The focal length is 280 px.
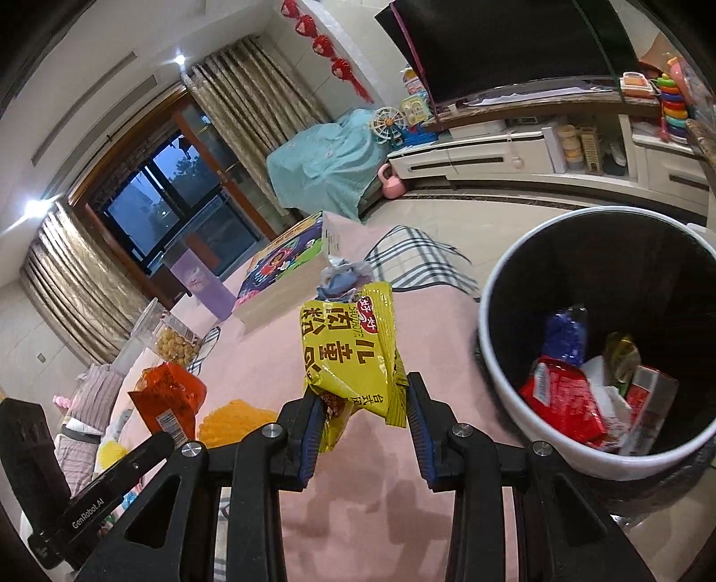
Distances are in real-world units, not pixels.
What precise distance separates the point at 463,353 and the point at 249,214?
2845 millimetres

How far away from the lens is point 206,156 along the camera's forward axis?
206.6cm

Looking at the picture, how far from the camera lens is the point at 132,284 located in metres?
1.963

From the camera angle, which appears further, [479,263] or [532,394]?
[479,263]

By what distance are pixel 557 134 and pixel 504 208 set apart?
46.4 centimetres

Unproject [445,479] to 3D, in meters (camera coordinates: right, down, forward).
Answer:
(0.022, 0.046, 0.061)

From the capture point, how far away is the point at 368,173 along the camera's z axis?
174.4 centimetres

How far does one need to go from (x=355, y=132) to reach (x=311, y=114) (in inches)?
41.77

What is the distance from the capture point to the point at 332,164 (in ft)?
5.660

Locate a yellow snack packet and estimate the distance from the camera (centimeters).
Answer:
(354, 349), 9.9 centimeters

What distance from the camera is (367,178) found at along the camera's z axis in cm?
176.4

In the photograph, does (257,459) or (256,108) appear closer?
(257,459)

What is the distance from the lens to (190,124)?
6.168 feet

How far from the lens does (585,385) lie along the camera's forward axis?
0.429ft

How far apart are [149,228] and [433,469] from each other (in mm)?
4399

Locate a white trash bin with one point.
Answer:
(501, 358)

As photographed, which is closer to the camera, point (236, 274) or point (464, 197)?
point (236, 274)

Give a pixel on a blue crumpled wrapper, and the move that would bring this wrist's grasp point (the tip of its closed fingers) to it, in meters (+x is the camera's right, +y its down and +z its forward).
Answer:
(340, 278), offset (-0.026, -0.068, 0.160)

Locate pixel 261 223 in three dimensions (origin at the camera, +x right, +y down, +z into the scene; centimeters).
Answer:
(-105.8, -86.7, 261.7)

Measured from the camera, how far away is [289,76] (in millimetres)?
1980
